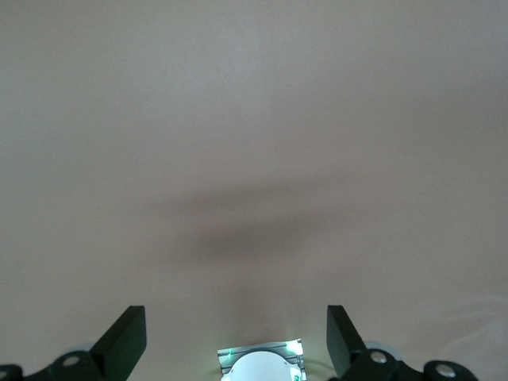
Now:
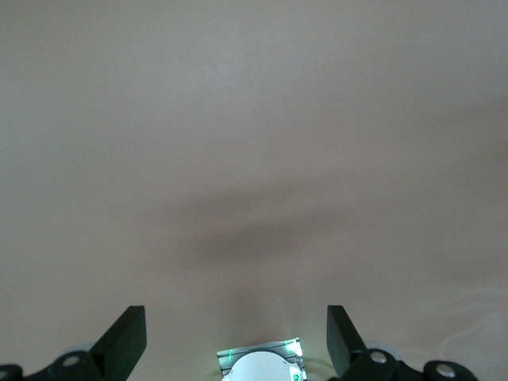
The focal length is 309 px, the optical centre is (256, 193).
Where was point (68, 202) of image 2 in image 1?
[72, 194]
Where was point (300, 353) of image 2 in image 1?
[301, 354]
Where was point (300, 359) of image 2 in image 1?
[301, 360]
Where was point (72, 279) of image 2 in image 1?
[73, 273]
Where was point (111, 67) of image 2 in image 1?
[121, 57]
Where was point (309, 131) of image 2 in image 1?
[320, 130]
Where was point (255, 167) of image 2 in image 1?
[264, 165]
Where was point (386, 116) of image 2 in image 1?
[398, 117]
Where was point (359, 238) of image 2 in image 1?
[365, 240]
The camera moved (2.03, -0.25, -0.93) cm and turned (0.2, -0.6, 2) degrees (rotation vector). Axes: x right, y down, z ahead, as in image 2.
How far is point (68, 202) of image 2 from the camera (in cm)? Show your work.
In image 1: (72, 194)
Lens distortion: small
With the camera's turn undone = (72, 194) rotated by (-0.2, 0.6, -2) degrees = (77, 201)
Disparity in x = 77 - 68 = 9 px, too small to triangulate
Estimated depth: about 60.2 cm
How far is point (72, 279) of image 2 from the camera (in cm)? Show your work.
In image 1: (73, 273)
Lens distortion: small
With the camera's turn undone = (73, 273) rotated by (-0.2, 0.6, -2) degrees = (80, 280)
Disparity in x = 80 - 72 = 8 px, too small to triangulate
Estimated depth: about 64.4 cm
